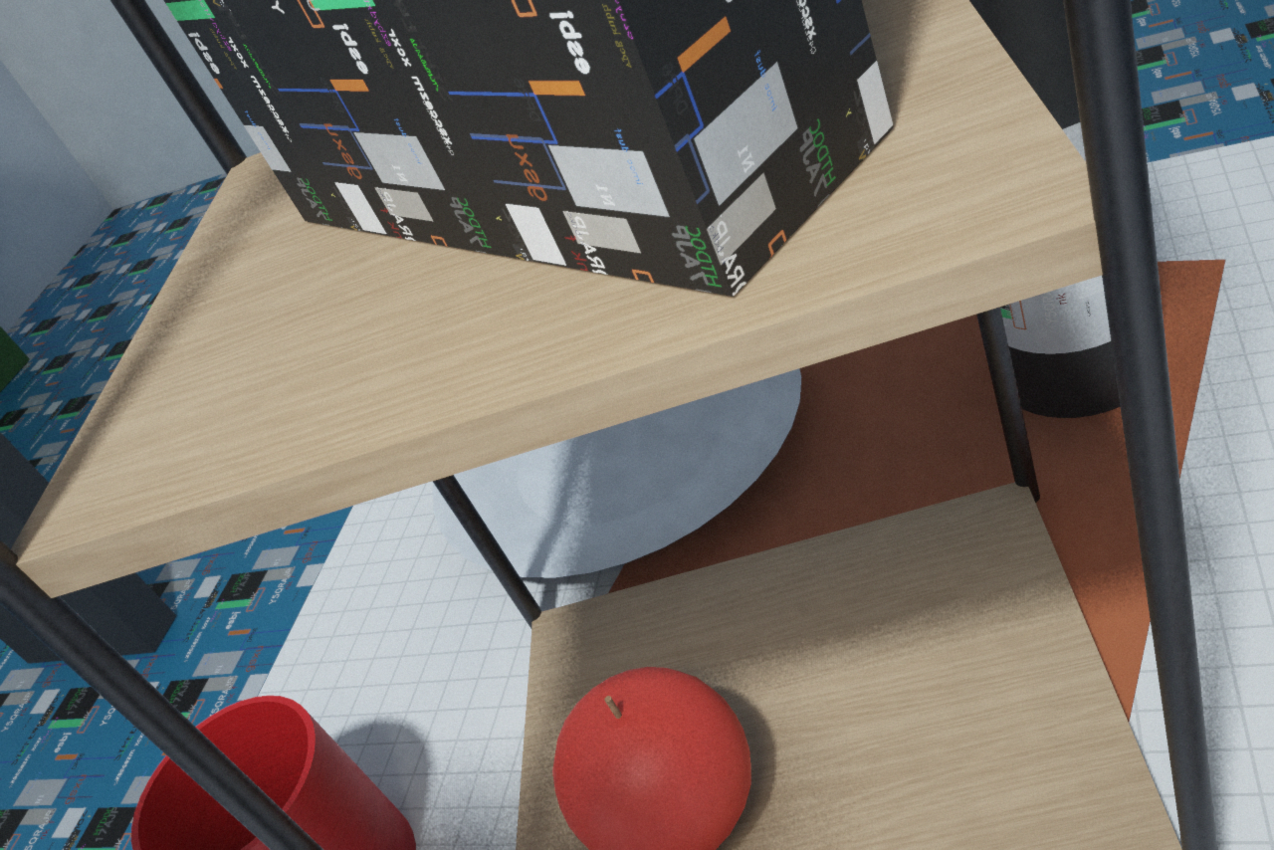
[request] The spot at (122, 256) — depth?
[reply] 329.4 centimetres
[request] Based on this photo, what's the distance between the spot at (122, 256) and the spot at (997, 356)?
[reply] 331.7 centimetres
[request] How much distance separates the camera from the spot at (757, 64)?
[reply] 20.9 centimetres
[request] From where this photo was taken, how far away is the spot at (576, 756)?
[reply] 39.6 centimetres
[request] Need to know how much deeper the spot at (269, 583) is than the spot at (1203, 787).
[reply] 154.4 centimetres
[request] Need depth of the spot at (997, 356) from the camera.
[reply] 45.0 centimetres
